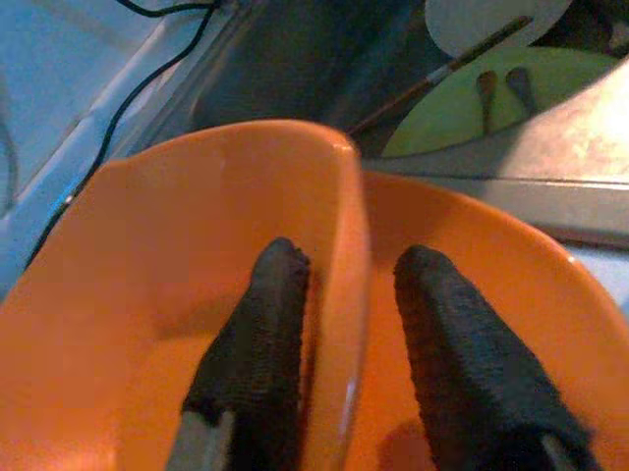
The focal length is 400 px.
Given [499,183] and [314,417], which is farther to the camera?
[499,183]

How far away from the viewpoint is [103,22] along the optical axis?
0.40m

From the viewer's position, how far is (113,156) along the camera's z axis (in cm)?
40.1

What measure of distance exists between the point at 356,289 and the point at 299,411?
2.3 centimetres

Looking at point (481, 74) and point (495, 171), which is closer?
point (495, 171)

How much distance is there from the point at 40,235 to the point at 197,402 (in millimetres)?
407

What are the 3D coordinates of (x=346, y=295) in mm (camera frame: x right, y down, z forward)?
(5, 11, 75)

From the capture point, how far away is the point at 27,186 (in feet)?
1.24

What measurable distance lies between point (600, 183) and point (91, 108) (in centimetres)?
43.9

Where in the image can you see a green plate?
(472,109)

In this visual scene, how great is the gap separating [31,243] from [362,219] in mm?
405

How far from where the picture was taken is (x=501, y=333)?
6.7 cm

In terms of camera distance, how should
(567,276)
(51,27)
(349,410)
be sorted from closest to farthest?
(349,410) → (567,276) → (51,27)

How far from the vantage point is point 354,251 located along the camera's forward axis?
0.08 metres

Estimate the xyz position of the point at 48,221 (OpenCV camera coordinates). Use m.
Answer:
(-0.259, -0.017, 0.386)

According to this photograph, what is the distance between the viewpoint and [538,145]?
0.518 feet

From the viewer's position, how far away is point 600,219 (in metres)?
0.13

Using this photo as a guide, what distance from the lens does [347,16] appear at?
1.609 feet
